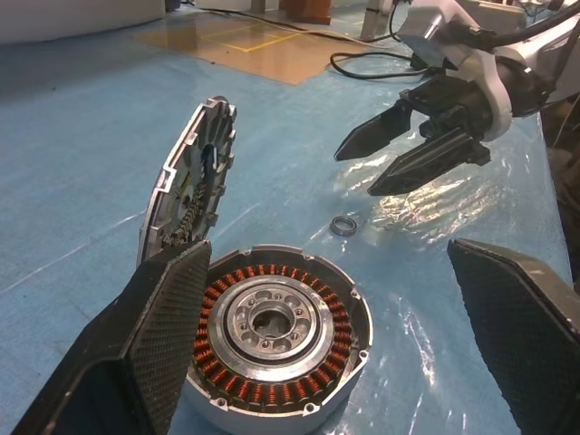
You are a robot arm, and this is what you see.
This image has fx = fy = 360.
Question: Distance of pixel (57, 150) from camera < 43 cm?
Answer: Yes.

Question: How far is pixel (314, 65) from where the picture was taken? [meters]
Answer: ~0.626 m.

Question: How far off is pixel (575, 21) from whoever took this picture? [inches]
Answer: ~9.4 in.

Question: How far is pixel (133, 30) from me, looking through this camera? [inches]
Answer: ~28.6 in.

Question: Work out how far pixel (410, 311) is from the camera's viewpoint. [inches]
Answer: ~8.6 in.

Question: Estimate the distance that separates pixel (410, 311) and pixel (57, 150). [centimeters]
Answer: ~34.1 cm.

